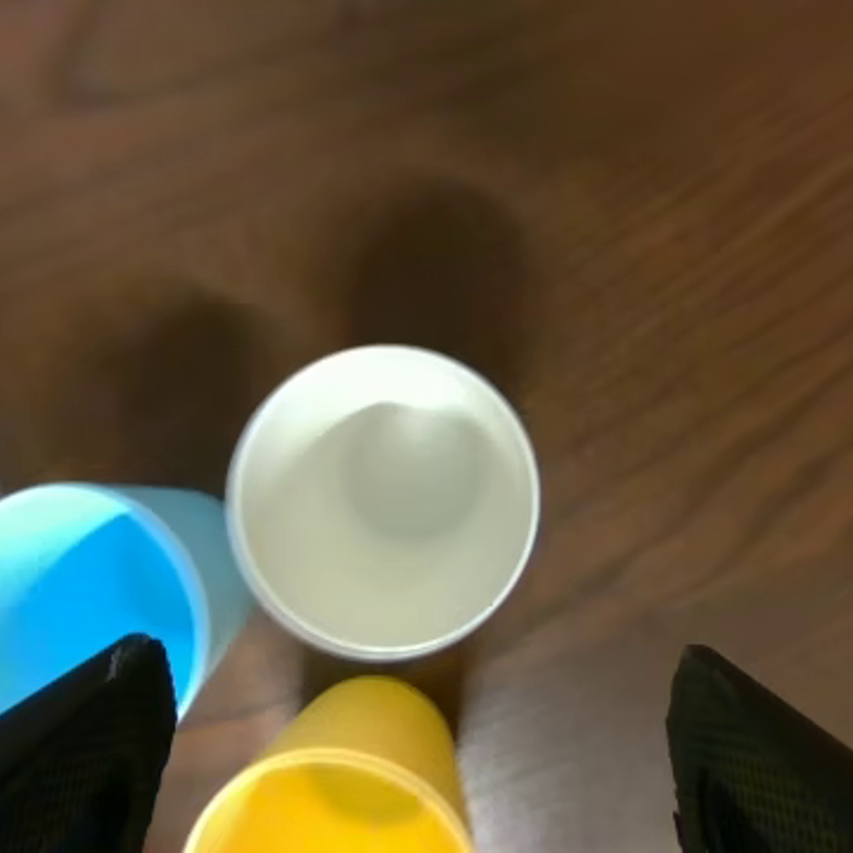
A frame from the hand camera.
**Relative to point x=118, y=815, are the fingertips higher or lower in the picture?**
higher

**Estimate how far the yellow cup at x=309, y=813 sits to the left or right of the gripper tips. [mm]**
left by 36 millimetres

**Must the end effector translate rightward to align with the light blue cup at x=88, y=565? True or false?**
false

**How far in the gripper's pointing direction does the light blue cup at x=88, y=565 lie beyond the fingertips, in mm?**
147 millimetres

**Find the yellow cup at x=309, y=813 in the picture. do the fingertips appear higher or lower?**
higher

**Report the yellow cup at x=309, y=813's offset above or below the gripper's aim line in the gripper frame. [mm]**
down by 162 millimetres

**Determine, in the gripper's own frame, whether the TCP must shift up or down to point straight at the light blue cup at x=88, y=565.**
down

